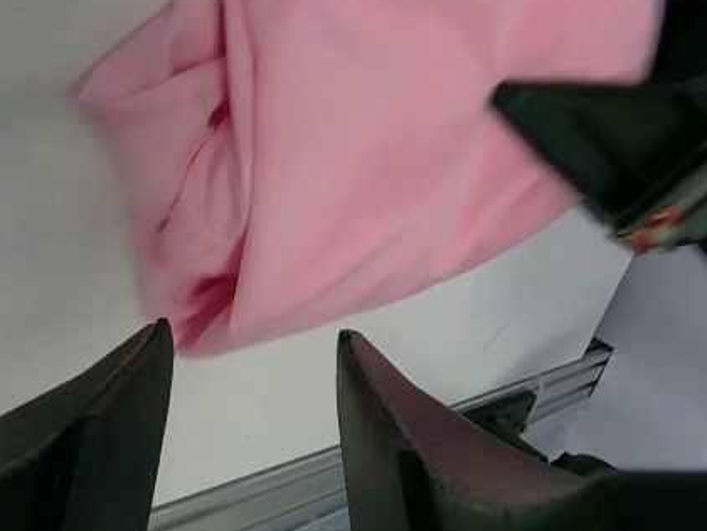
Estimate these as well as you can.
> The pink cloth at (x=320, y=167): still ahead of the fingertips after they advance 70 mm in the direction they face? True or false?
true
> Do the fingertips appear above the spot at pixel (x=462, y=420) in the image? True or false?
True.
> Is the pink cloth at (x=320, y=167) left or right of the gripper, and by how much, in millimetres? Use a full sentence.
The lateral move that lines the hand up with the pink cloth at (x=320, y=167) is 21 mm right.
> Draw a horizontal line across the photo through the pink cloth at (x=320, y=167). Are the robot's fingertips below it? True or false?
True.
